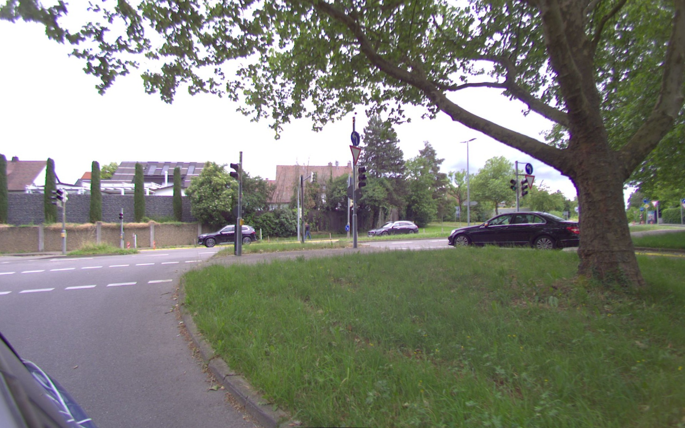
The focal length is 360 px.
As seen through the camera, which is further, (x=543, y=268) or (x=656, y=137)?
(x=543, y=268)

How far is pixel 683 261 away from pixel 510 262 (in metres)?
3.45

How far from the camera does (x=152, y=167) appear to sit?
197 ft

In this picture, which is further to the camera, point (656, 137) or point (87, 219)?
point (87, 219)

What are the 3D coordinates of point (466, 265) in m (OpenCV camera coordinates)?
(2.83, 1.12, 7.82)

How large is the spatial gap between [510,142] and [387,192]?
37.5m

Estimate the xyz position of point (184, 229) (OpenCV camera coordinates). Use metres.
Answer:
(-14.46, 1.57, 33.77)

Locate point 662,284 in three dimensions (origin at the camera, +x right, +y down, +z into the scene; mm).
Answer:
(4651, 994, 5083)

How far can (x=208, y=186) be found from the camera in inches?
1321

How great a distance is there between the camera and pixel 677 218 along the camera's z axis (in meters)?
54.2

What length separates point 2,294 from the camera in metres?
6.86

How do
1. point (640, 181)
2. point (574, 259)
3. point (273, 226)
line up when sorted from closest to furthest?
point (574, 259) < point (640, 181) < point (273, 226)

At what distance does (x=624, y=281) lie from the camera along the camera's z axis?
16.6 feet

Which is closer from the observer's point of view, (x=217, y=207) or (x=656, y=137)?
(x=656, y=137)

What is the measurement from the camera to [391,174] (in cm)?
4555

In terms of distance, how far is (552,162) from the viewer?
5.86 metres

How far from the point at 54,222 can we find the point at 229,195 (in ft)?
49.6

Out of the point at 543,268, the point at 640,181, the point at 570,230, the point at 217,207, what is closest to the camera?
the point at 543,268

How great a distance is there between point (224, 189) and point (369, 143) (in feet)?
61.9

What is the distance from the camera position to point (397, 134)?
788cm

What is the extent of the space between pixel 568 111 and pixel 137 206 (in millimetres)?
35959

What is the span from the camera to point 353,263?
8.50m

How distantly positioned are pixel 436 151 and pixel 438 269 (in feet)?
201
